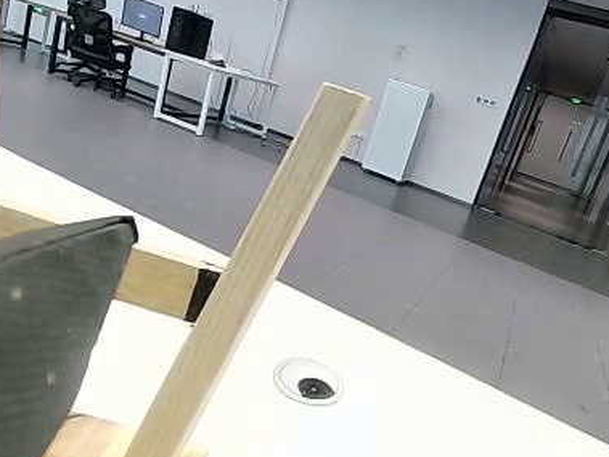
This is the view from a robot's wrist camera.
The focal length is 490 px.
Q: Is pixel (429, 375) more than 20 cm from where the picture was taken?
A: yes
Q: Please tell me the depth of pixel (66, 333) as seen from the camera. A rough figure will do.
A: roughly 8 cm
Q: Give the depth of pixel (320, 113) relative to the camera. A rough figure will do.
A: roughly 16 cm
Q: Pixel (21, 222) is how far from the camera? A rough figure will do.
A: roughly 20 cm
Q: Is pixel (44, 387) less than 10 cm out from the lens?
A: yes
